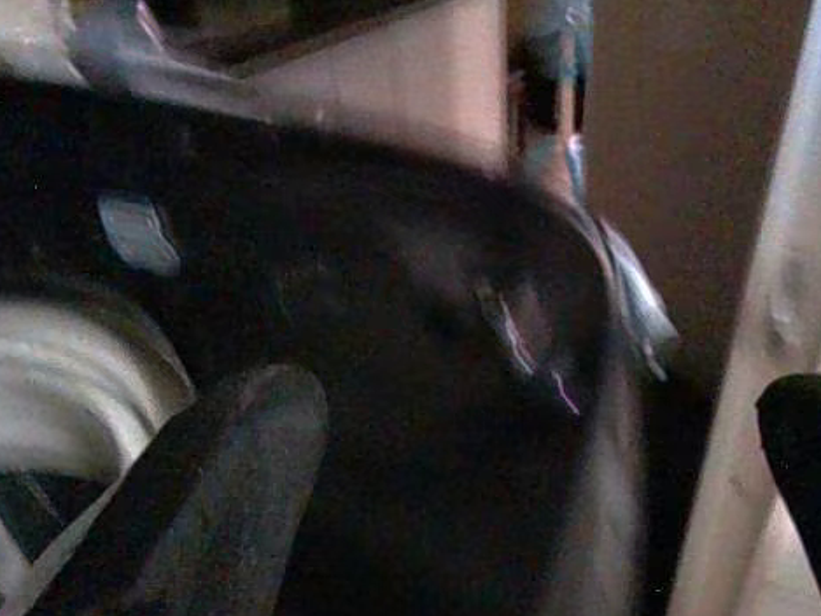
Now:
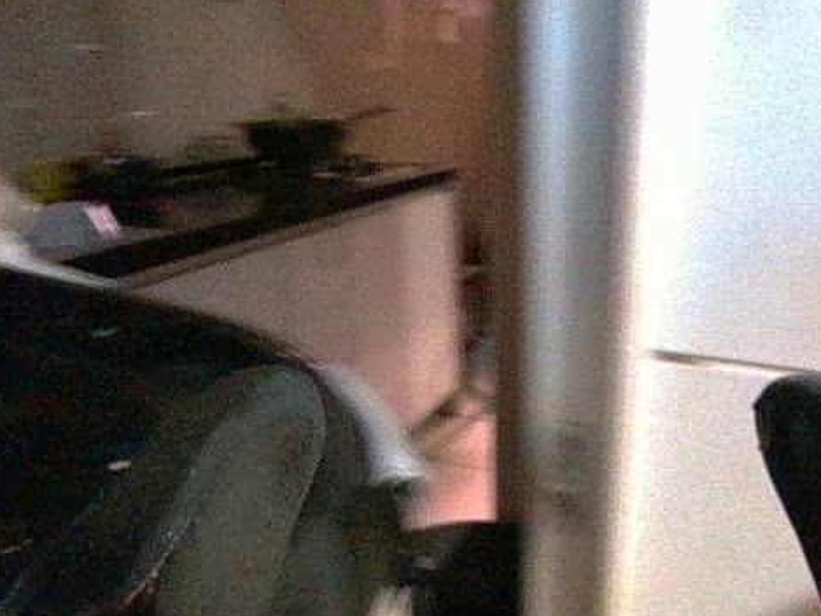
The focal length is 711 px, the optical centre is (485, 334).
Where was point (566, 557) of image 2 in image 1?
[760, 386]
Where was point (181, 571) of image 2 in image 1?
on the gripper
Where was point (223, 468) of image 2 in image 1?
on the gripper
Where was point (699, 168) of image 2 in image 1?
out of view
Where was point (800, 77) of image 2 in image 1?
out of view
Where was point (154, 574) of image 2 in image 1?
on the gripper
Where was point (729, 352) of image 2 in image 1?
out of view
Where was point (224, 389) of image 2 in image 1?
on the gripper
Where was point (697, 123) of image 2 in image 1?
out of view
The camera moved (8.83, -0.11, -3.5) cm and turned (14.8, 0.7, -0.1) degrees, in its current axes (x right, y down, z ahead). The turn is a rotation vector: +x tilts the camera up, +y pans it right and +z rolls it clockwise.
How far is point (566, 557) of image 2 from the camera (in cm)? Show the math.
In image 1: (760, 386)
Lens distortion: small
Without the rotation = (760, 386) rotated by (-14.8, -0.7, 0.1) degrees = (764, 578)
Parallax in x = 764 - 566 = 198 px
Pixels from centre = 764 - 485 = 279 px
Depth = (focal length * move right - pixels from centre * move ahead) / parallax = (711 * 8.83 - 279 * (-3.5)) / 198 = (6278.13 - (-976.5)) / 198 = 7254.63 / 198 = 36.6 cm
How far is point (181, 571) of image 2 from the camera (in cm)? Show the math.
In image 1: it moves with the camera, so can't triangulate
Depth ≈ 6.3 cm
